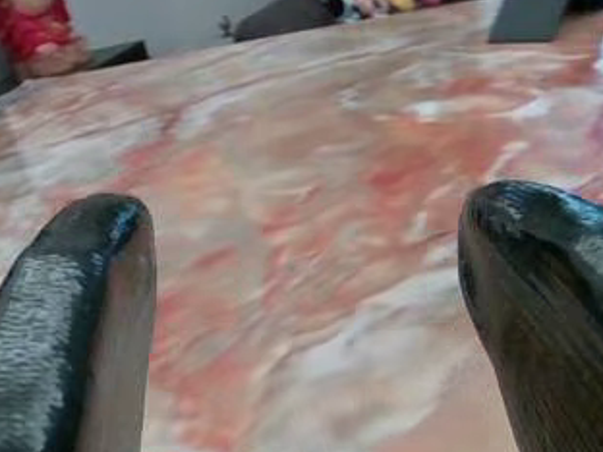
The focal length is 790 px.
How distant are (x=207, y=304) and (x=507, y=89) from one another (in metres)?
0.327

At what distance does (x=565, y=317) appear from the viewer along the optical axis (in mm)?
72

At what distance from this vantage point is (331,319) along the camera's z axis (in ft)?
1.203

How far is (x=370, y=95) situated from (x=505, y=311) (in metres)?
0.615

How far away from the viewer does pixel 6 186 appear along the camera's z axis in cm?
70.0

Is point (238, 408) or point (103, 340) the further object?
point (238, 408)

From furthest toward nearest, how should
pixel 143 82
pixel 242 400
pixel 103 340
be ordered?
pixel 143 82 → pixel 242 400 → pixel 103 340

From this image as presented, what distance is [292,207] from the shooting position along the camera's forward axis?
1.636ft

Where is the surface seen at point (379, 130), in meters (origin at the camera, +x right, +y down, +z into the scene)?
(0.056, -0.070, 0.597)

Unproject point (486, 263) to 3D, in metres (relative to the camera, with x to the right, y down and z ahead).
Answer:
(0.020, 0.004, 0.089)

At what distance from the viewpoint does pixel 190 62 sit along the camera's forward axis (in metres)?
1.014

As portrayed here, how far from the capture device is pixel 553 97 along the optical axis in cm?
58.1

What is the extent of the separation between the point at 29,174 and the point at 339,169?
324mm

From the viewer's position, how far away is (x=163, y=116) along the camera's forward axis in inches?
31.03

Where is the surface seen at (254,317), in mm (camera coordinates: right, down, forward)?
(-24, 46, 384)

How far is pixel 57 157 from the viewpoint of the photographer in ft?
2.453

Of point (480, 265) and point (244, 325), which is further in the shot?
point (244, 325)

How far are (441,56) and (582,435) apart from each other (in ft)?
2.337

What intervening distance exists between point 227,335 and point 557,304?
310 millimetres

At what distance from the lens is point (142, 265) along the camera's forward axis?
86 millimetres

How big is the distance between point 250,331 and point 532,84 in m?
0.352

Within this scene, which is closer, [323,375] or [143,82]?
[323,375]

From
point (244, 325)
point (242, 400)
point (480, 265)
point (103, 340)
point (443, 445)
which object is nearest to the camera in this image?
point (103, 340)
